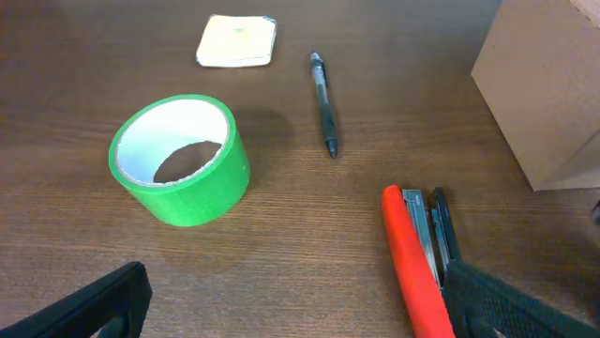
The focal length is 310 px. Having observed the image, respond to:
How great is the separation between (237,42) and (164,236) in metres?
0.23

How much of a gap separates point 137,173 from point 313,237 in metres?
0.14

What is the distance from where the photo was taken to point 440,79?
0.974ft

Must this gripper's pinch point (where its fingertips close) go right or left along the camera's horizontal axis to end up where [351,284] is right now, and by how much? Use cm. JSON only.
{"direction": "right", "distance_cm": 3.3}

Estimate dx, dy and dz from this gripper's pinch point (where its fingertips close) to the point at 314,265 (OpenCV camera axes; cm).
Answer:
(1.0, 3.0, 10.8)

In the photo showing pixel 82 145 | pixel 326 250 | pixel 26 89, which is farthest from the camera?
pixel 26 89

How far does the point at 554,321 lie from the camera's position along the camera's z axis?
0.195ft

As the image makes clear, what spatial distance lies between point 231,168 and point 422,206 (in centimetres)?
13.3

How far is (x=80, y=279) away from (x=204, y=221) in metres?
0.09

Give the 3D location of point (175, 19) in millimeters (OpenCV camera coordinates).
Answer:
(-167, -201, 404)

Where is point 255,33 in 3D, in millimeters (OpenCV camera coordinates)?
(-52, -157, 350)

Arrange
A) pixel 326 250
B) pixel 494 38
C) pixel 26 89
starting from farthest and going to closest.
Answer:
pixel 26 89, pixel 494 38, pixel 326 250

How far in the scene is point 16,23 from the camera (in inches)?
16.95

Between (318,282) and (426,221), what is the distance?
0.268 ft

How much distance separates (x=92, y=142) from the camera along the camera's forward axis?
11.22 inches

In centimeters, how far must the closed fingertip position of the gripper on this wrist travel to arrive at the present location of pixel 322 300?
10.8

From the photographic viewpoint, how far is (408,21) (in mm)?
359

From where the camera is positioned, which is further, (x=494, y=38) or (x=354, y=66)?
(x=354, y=66)

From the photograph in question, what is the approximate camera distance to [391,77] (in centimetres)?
30.4

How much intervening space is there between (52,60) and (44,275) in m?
0.29

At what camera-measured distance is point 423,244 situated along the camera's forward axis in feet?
0.63

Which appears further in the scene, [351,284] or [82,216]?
[82,216]

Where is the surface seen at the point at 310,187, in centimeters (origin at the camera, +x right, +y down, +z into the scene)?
(0.8, 1.4, 23.8)

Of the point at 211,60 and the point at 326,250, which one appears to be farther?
the point at 211,60

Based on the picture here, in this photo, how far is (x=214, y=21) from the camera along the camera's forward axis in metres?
0.37

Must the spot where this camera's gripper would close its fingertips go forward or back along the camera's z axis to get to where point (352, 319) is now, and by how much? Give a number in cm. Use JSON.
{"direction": "forward", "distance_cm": 8.7}

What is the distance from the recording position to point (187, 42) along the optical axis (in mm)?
369
